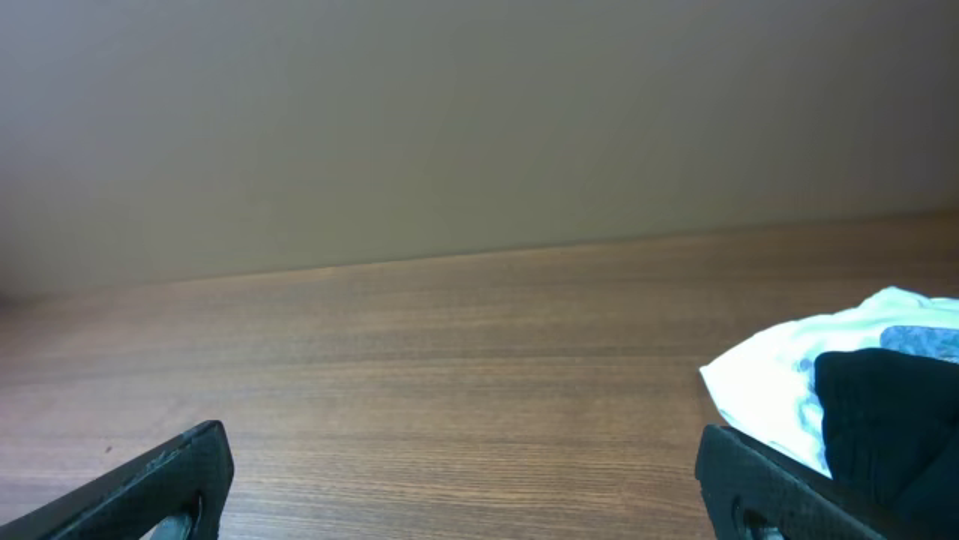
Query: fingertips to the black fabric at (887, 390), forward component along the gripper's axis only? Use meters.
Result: ~0.157 m
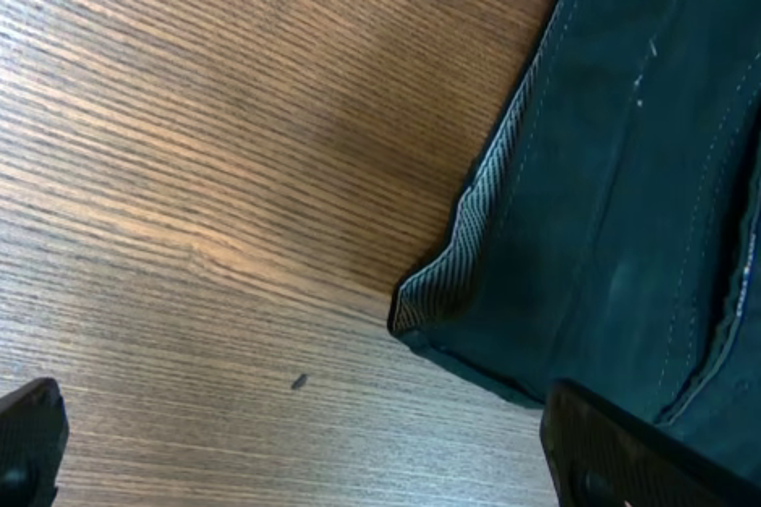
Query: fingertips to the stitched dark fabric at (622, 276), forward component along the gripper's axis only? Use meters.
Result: ~0.094 m
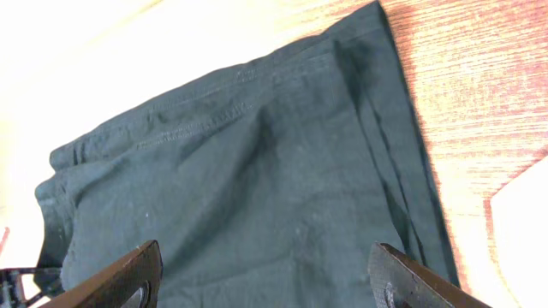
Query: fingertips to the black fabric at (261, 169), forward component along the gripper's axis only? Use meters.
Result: ~0.162 m
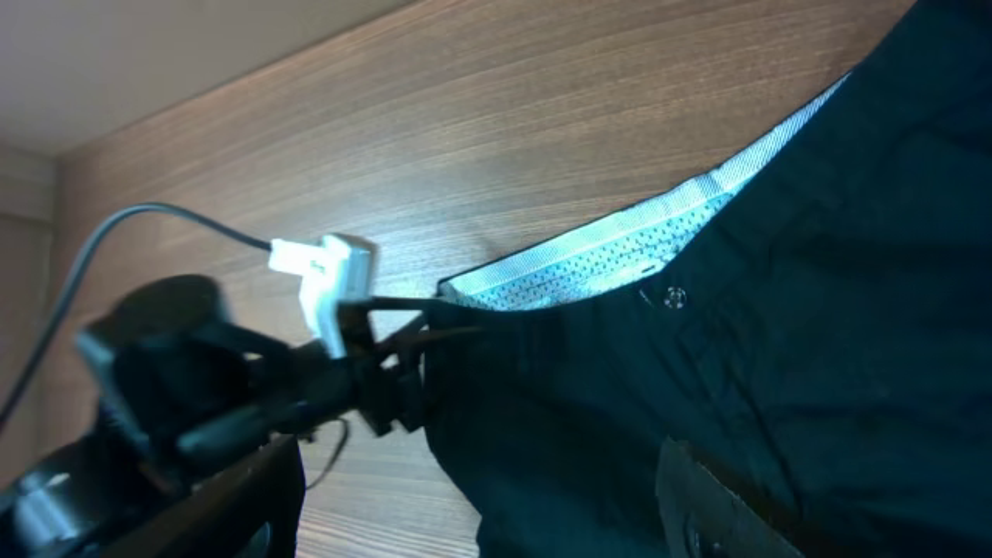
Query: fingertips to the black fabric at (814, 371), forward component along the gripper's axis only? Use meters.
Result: ~0.184 m
